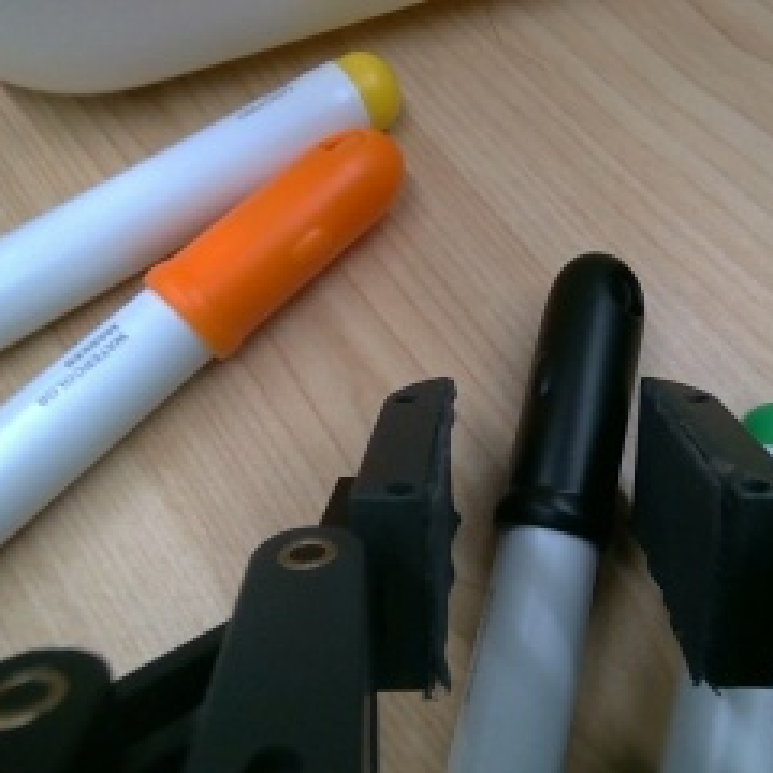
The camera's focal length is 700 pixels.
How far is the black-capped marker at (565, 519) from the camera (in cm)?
8.4
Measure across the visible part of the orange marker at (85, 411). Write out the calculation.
True span ≈ 1.3 cm
Edges: (51, 370), (111, 442)
Apparent span = √((111 − 51)² + (442 − 370)²) = 94 px
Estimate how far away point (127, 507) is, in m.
0.11
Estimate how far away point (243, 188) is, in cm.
11.9
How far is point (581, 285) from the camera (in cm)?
9.6
